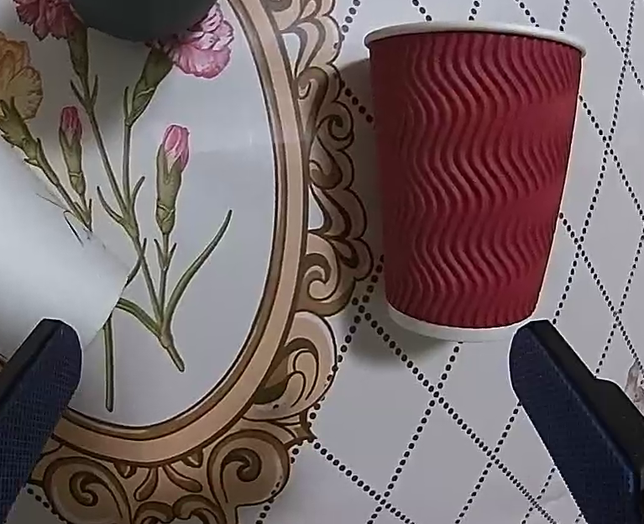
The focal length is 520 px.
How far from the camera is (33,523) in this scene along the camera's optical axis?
0.20m

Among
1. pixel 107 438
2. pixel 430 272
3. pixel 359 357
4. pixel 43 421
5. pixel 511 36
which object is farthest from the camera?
pixel 359 357

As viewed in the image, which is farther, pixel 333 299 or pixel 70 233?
pixel 333 299

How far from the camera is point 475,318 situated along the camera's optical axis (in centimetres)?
17.7

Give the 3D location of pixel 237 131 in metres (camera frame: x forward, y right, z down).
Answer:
(0.201, -0.034, -0.052)

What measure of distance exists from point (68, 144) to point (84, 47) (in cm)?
4.0

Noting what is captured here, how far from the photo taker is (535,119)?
0.15m

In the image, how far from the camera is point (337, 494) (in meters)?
0.24

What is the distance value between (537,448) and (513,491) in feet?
0.10

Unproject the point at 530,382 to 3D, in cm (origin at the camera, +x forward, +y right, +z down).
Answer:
(10.8, 4.6, 2.8)

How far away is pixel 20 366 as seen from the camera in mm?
87

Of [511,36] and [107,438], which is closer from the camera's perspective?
[511,36]

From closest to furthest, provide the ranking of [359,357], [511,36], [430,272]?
[511,36], [430,272], [359,357]

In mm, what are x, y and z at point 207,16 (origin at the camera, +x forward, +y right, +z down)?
(190, -46, -99)

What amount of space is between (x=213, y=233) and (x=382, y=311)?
0.272 ft

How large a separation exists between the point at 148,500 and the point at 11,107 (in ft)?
0.59

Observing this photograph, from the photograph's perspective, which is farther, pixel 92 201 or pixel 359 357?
pixel 359 357

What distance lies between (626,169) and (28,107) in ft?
1.05

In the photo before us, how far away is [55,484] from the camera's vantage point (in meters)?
0.20

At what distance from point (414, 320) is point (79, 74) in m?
0.16

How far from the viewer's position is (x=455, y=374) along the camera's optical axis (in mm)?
250

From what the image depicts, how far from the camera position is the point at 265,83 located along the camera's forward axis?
0.662 feet

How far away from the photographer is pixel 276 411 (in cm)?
22.3
